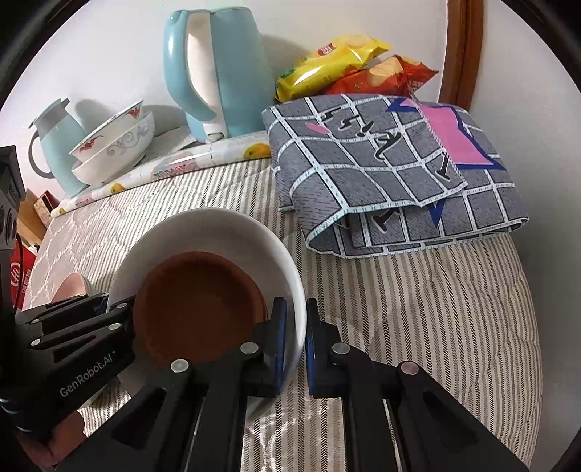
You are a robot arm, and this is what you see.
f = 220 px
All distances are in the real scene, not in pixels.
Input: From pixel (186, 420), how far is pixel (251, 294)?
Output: around 74 mm
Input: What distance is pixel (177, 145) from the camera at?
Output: around 325 mm
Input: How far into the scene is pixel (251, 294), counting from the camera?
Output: around 115 mm
